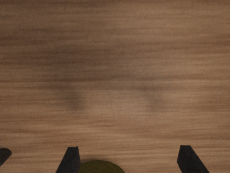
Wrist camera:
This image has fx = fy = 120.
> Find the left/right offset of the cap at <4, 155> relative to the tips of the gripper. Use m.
0.186 meters left
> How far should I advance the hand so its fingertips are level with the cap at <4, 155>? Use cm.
approx. 5.3 centimeters
